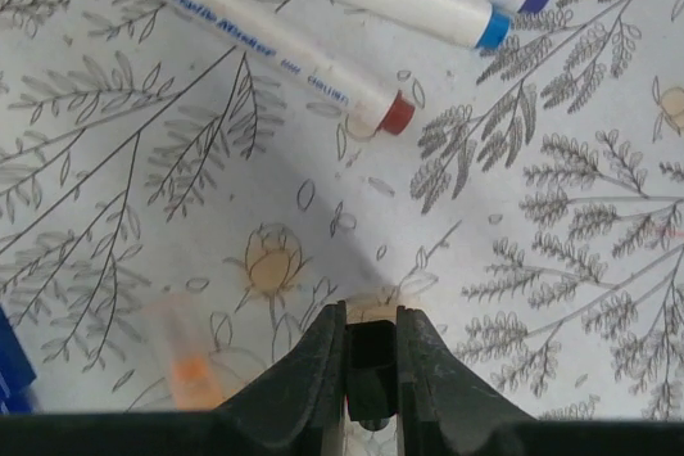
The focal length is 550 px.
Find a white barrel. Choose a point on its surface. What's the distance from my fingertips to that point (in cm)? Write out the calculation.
Where the fingertips would meet: pixel (379, 321), depth ≈ 14.9 cm
White barrel: pixel (371, 100), depth ≈ 14.7 cm
Ahead = object depth - fingertip depth = 14.7 - 14.9 = -0.2 cm
Right of the fingertips ≈ -0.2 cm
Down from the fingertips ≈ -5.9 cm
Total distance = √(ahead² + right² + down²) = √((-0.2)² + (-0.2)² + (-5.9)²) = 5.9 cm
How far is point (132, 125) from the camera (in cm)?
14.9
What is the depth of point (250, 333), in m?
0.160
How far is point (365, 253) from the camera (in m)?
0.162
